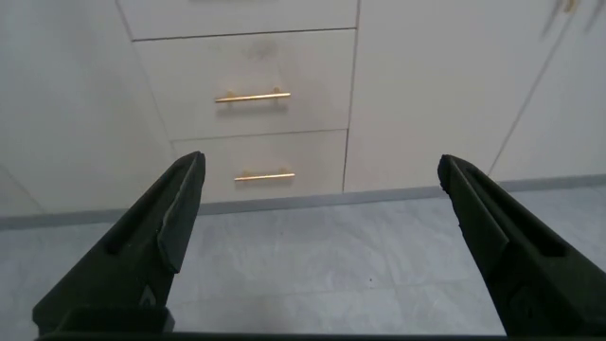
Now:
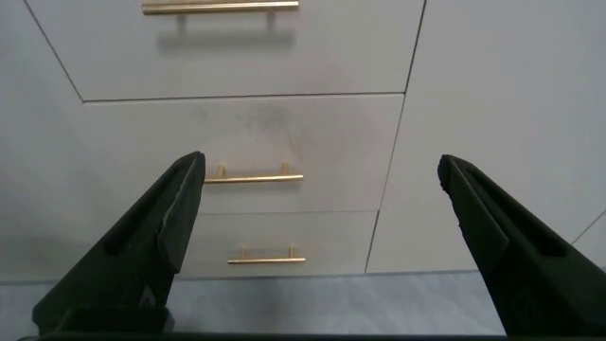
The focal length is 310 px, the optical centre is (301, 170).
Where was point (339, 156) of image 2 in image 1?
[314, 81]
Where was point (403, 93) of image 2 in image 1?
[355, 28]
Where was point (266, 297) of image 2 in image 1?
[264, 223]
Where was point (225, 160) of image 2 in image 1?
[232, 87]
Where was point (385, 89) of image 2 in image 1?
[341, 25]
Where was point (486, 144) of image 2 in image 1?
[417, 70]
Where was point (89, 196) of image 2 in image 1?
[130, 122]
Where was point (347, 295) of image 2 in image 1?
[330, 217]
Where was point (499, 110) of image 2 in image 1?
[421, 41]
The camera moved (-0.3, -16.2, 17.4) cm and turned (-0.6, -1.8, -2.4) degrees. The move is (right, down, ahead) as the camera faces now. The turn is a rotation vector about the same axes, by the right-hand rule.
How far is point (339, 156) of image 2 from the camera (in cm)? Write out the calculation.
Same point in image 1: (314, 81)
Lens distortion: small
Corrected for the turn = (314, 81) rotated by (0.6, 1.8, 2.4) degrees = (328, 78)
Parallax in y = 78 - 156 = -78 px
Pixels from centre = 78 - 170 = -92 px
Depth = (focal length * move down - pixels from centre * move ahead) / parallax = (310 * (-16.2) - (-92) * 17.4) / (-78) = (-5022 - (-1600.8)) / (-78) = -3421.2 / (-78) = 43.9 cm
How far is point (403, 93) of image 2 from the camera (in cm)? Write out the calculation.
Same point in image 1: (355, 28)
Lens distortion: small
Corrected for the turn = (355, 28) rotated by (0.6, 1.8, 2.4) degrees = (371, 26)
Parallax in y = 26 - 93 = -67 px
Pixels from centre = 26 - 170 = -144 px
Depth = (focal length * move down - pixels from centre * move ahead) / parallax = (310 * (-16.2) - (-144) * 17.4) / (-67) = (-5022 - (-2505.6)) / (-67) = -2516.4 / (-67) = 37.6 cm
